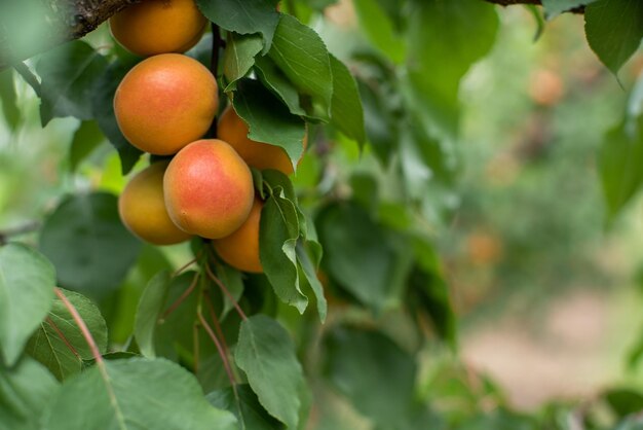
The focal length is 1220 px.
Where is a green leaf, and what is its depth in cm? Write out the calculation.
Pixel: (280, 250)
Edge pixels: (272, 195), (300, 312)
Apparent size = √((300 − 272)² + (312 − 195)²) = 120 px
Actual size ≈ 5.4 cm
Depth = focal length × actual size ÷ apparent size = 1220 × 5.4 ÷ 120 = 54.9 cm
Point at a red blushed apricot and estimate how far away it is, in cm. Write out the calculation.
Pixel: (165, 103)
Edge pixels: (122, 132), (211, 73)
Apparent size = √((211 − 122)² + (132 − 73)²) = 107 px
Actual size ≈ 4.8 cm
Depth = focal length × actual size ÷ apparent size = 1220 × 4.8 ÷ 107 = 54.7 cm
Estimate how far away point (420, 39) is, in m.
0.796
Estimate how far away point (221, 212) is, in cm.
54.9
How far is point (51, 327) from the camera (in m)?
0.532
